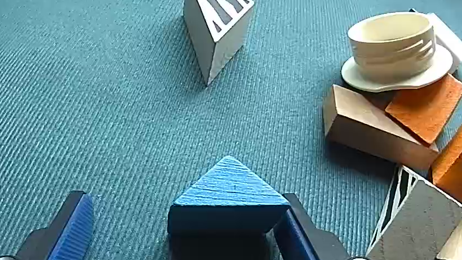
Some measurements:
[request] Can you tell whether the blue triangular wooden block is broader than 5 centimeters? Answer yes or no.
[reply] No.
